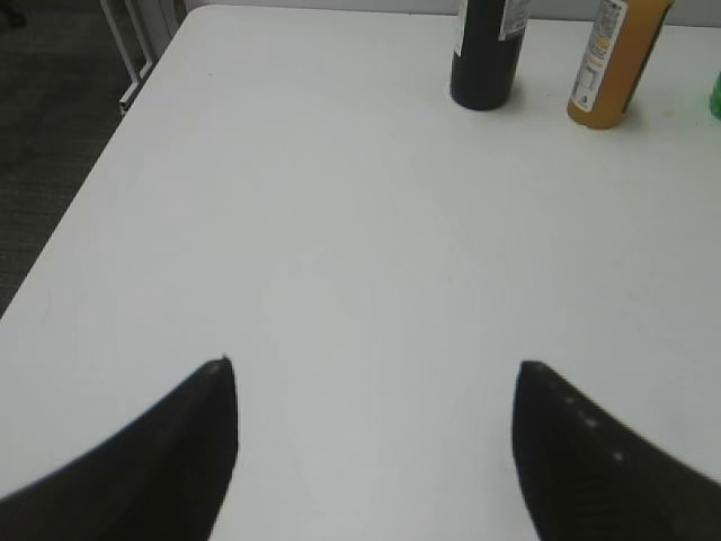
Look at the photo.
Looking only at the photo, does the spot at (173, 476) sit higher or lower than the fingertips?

Lower.

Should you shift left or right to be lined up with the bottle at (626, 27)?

Right.

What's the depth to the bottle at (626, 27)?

0.441 metres.

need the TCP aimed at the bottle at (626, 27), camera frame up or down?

Up.

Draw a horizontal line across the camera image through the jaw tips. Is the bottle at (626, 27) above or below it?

Above.

